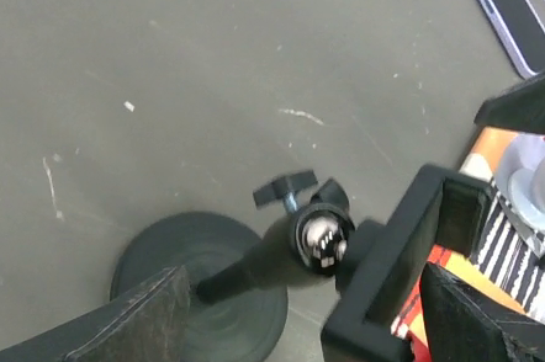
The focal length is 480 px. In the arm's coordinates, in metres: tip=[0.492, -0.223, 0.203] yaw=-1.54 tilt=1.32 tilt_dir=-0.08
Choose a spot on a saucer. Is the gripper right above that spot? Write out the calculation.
Saucer: pixel (524, 198)
Where the gripper would land: (201, 354)
Offset right in the picture ≈ 0.299 m
Offset up in the picture ≈ 0.163 m
Picture right, in the arm's axes = (cos(yaw), sin(yaw)) = (cos(-1.54), sin(-1.54)) = (0.031, -1.000)
Picture up, in the arm's axes = (-sin(yaw), cos(yaw)) = (1.000, 0.031)
Move = offset right · picture right + offset up · picture up = 0.299 · (0.031, -1.000) + 0.163 · (1.000, 0.031) = (0.172, -0.294) m
New position = tip + move = (0.492, -0.223) + (0.172, -0.294) = (0.664, -0.517) m
Length of the move = √(0.172² + (-0.294)²) = 0.341 m
Lined up (within 0.02 m)? 0.341 ≥ 0.02, so no
